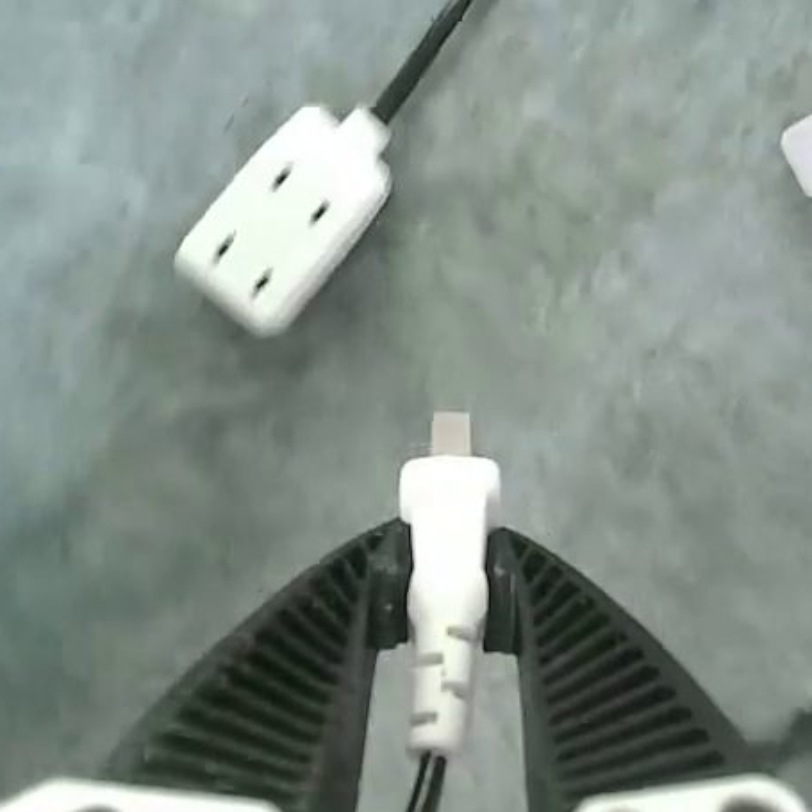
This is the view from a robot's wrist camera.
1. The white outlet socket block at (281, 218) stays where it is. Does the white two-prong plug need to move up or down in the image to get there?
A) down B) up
B
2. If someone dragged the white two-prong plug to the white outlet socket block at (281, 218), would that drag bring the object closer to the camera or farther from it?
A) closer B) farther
B
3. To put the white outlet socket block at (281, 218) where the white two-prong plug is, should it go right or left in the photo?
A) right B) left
A
